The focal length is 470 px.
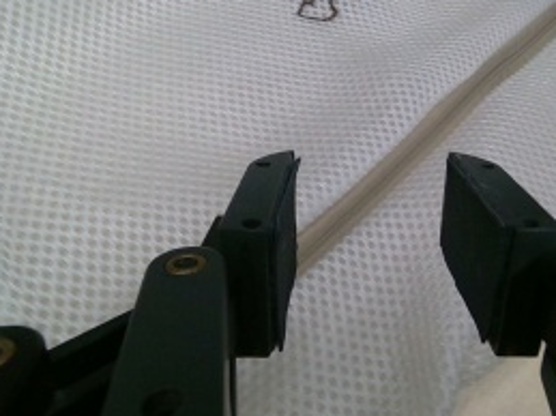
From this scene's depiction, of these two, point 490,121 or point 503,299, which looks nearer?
point 503,299

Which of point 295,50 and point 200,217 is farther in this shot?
point 295,50

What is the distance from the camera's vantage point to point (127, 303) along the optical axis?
0.157 metres

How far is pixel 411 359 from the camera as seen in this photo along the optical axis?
0.154 metres

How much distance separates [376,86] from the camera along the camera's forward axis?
0.201 m

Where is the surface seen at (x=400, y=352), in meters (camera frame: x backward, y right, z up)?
(-0.155, 0.042, -0.049)

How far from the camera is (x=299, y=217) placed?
0.568ft

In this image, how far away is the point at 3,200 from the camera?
17.1 centimetres

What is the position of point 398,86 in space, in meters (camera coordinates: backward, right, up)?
(-0.201, 0.054, 0.054)

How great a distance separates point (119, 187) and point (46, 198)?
2.4cm

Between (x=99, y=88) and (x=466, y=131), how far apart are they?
156mm

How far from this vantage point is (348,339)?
156 millimetres

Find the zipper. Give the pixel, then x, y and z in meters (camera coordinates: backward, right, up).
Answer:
[466, 104], at (-0.208, 0.089, 0.049)

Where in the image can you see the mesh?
[101,95]

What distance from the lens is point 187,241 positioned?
167 millimetres

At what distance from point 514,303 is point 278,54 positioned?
163 millimetres

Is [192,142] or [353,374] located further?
[192,142]

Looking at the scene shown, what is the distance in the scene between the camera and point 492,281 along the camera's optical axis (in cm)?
8.0

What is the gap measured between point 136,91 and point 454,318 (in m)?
0.150
